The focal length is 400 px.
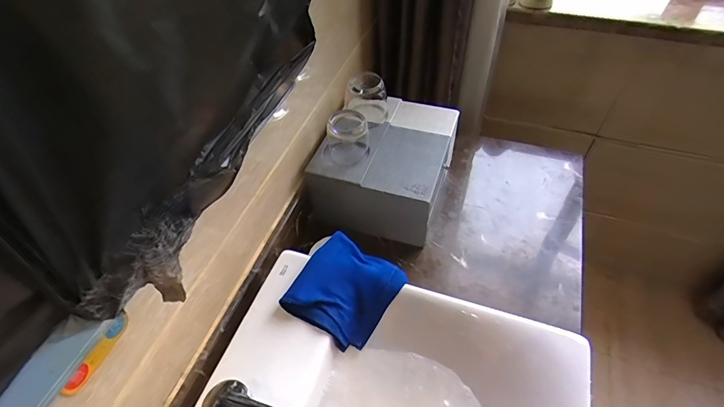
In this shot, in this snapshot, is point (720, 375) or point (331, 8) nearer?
point (331, 8)

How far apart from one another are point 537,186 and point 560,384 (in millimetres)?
467

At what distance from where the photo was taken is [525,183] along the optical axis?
84.3cm

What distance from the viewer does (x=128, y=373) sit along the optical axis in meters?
0.426

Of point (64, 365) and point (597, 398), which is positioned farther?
point (597, 398)

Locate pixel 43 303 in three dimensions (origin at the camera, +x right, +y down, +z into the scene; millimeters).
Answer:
(-237, 75, 296)

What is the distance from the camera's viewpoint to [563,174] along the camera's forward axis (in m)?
0.861

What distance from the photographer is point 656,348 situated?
1.290 meters

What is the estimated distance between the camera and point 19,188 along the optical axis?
246mm

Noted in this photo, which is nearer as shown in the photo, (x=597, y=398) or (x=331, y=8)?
(x=331, y=8)

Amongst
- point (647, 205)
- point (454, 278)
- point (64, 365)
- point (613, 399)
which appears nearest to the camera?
point (64, 365)

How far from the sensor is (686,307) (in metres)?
1.431

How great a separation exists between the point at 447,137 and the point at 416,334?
0.385m

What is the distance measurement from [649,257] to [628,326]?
0.264 m

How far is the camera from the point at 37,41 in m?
0.232

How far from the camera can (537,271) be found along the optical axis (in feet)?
2.357

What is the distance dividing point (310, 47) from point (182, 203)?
24.6cm

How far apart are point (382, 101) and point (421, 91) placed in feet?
0.915

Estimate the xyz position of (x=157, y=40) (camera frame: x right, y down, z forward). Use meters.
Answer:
(-0.144, -0.115, 0.281)

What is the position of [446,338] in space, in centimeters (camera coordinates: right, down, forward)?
(11.2, 18.1, 53.1)

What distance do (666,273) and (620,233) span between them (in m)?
0.254

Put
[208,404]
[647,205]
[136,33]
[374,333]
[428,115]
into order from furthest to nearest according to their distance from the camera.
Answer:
[647,205], [428,115], [374,333], [208,404], [136,33]

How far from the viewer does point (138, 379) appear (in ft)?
1.456
